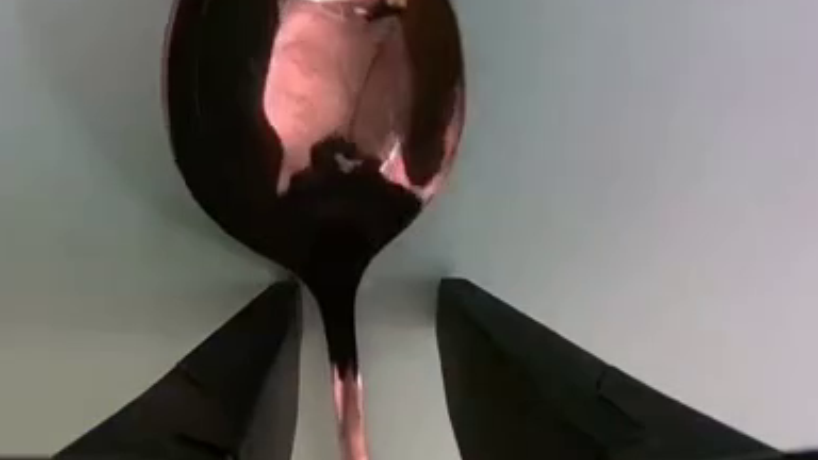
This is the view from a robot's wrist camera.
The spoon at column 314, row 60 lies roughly 45 millimeters from the fingertips.
